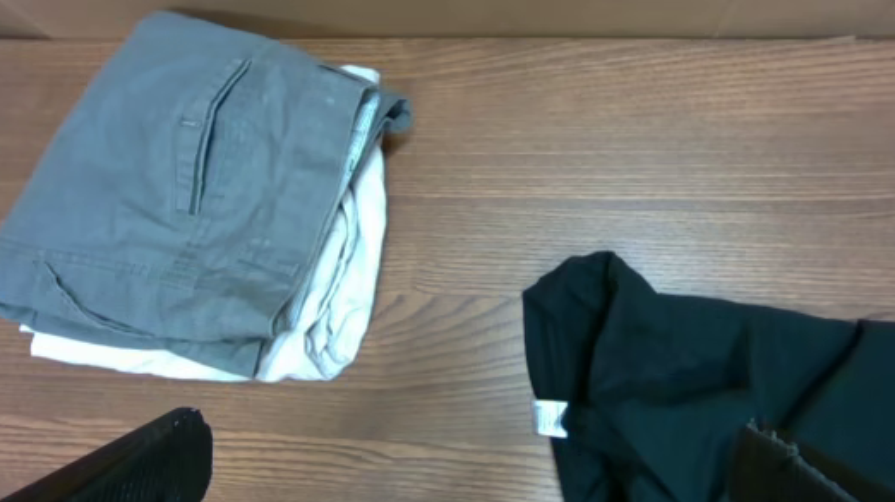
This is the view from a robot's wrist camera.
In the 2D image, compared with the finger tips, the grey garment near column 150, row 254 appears higher.
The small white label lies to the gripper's right.
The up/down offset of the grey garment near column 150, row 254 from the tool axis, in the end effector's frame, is 4.2 in down.
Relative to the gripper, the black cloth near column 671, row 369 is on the right.
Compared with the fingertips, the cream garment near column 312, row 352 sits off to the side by 5.1 in left.
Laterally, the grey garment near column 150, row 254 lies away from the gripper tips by 9.1 in left.
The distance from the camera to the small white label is 17.4 in.
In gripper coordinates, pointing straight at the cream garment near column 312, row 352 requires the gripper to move down.
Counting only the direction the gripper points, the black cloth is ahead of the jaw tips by 10.8 in.
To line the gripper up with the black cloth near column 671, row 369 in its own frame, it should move 6.0 in right and 8.1 in down.
